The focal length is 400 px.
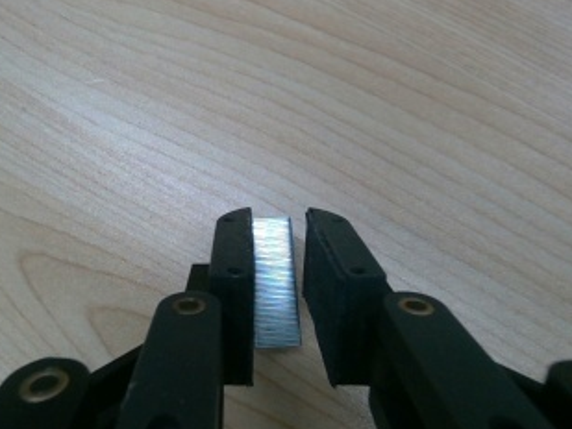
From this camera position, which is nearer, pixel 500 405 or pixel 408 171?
pixel 500 405

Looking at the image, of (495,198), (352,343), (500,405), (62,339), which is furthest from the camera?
(495,198)

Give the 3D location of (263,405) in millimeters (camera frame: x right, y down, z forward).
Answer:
(-6, 52, 108)

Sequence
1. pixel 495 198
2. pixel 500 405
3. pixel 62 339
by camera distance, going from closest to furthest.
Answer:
pixel 500 405, pixel 62 339, pixel 495 198

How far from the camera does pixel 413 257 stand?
122mm

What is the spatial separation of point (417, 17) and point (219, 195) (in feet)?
0.309

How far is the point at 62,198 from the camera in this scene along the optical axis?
4.72 inches

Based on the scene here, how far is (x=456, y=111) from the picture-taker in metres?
0.136

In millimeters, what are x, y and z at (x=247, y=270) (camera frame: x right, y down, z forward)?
(-7, 10, 73)

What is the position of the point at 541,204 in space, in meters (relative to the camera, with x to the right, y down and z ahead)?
(0.077, -0.003, 0.130)

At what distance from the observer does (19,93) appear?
0.422 ft

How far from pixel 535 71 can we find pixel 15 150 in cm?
17.4

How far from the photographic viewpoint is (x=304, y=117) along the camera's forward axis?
13.3cm

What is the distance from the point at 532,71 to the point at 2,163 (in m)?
0.177

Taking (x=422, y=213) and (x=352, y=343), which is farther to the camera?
(x=422, y=213)

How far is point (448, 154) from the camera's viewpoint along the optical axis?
13.2 centimetres

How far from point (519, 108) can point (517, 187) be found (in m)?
0.028

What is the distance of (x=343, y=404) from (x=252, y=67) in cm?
10.8

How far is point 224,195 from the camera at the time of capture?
0.124 meters

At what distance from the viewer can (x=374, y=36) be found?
0.143 metres

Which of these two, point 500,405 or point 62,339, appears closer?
point 500,405

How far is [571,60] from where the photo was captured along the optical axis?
144 mm

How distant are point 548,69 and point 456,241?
0.229 feet
